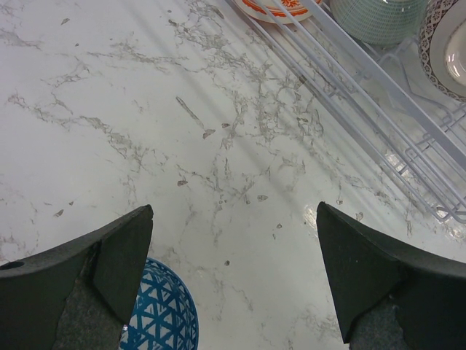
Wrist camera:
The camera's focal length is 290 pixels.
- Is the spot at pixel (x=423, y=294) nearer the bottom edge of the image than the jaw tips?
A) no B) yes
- B) yes
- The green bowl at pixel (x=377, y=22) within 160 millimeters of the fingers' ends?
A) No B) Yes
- A) No
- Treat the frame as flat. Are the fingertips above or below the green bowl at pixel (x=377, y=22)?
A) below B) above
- A) below
